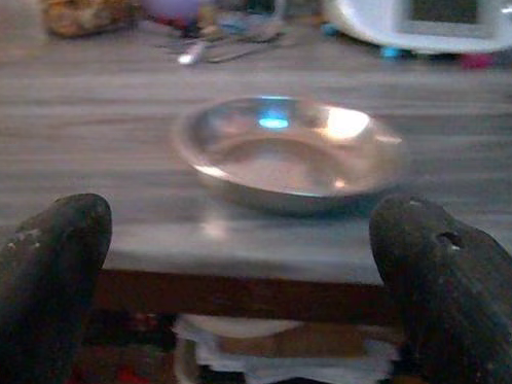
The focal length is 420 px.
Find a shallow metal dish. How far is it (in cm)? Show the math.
Location: (282, 154)
Opposite edges: (182, 155), (405, 155)
Size in pixels = 405 - 182 = 223 px
Actual size ≈ 13.8 cm
Distance from the camera = focal length × actual size / size in pixels = 420 × 13.8 / 223 = 26.0 cm
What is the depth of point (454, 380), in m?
0.07
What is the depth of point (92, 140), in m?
0.31
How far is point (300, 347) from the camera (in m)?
0.64
